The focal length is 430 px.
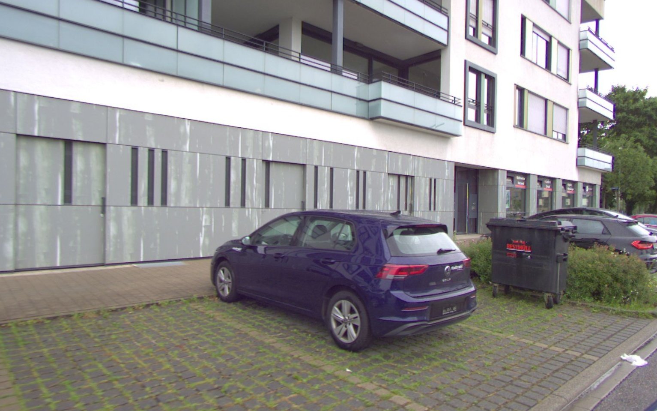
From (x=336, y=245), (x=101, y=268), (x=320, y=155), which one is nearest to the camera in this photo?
(x=336, y=245)

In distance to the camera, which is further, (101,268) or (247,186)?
(247,186)

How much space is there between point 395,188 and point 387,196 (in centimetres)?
69

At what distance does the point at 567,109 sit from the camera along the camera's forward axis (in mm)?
26608

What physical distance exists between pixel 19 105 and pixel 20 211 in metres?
1.87

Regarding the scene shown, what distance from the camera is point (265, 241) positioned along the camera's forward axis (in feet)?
19.2

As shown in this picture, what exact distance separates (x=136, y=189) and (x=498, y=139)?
16588 millimetres

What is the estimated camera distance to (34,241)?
7786 mm

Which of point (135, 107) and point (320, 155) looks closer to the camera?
point (135, 107)

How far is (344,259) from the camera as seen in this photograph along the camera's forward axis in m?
4.72

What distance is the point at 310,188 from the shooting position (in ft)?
40.7

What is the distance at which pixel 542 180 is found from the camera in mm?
24716

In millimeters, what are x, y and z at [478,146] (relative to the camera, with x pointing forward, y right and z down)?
(19013, 6517, -2463)

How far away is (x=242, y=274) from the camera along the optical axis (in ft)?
19.9

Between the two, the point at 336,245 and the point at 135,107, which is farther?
the point at 135,107

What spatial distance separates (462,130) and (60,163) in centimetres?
1479

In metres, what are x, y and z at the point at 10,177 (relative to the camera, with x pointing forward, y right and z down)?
(7.43, -5.79, -0.49)

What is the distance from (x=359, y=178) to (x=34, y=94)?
29.6ft

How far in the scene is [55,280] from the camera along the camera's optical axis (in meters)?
6.96

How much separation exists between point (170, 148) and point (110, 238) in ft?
7.49

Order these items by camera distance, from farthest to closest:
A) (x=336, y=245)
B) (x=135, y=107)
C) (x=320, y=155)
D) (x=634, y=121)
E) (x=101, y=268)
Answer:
(x=634, y=121) → (x=320, y=155) → (x=135, y=107) → (x=101, y=268) → (x=336, y=245)

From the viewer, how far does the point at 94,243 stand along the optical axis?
28.0 ft

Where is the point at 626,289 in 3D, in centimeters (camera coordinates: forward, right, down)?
(718, 481, 132)
